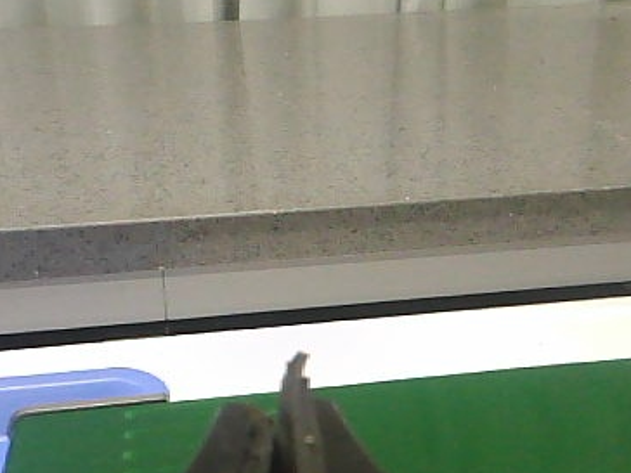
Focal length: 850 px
Query: I need to know which of the point at <103, 272> and the point at <434, 23> is farther from the camera.
Result: the point at <434, 23>
Query: Nearer to camera: the point at <510, 397>, or the point at <85, 215>?
Result: the point at <510, 397>
Query: What's the length of the vector from the point at <85, 215> to the point at <110, 174>?
Result: about 7.8 cm
Query: How far do you reckon the point at <359, 291> is from the point at <434, 23>?
Result: about 62.4 cm
Query: Depth reading at the point at <359, 291>?
Result: about 63.4 cm
Query: How much is the distance from the point at <510, 397> to the point at <427, 167>?
Result: about 27.2 cm
